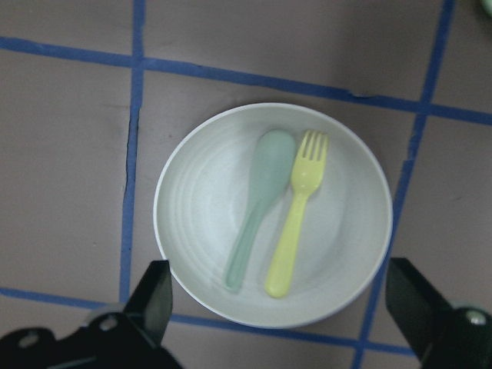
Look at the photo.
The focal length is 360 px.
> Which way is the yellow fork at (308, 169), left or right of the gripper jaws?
right
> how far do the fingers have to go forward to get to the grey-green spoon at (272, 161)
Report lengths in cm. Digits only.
16.4
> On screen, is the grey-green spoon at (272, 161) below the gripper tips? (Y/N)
N
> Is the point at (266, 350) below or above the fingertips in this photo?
below
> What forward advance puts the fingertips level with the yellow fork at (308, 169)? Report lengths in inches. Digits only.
6.0
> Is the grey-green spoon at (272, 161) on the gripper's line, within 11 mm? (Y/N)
N
